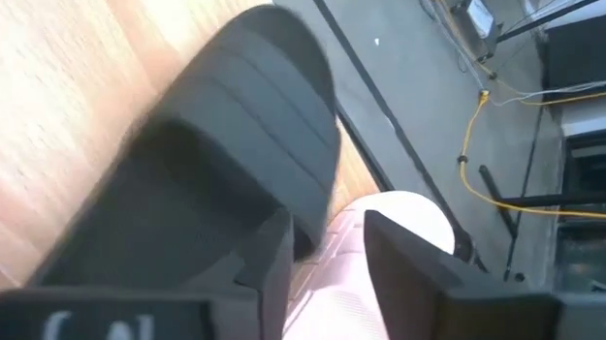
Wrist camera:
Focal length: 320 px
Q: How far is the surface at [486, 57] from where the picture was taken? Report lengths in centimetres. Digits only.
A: 268.4
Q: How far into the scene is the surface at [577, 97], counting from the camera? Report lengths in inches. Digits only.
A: 128.0
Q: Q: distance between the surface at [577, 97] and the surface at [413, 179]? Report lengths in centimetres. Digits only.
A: 276.3
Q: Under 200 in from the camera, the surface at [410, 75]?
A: yes
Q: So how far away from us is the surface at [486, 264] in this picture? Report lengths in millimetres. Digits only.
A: 2228
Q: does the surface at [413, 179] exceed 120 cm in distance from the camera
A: yes
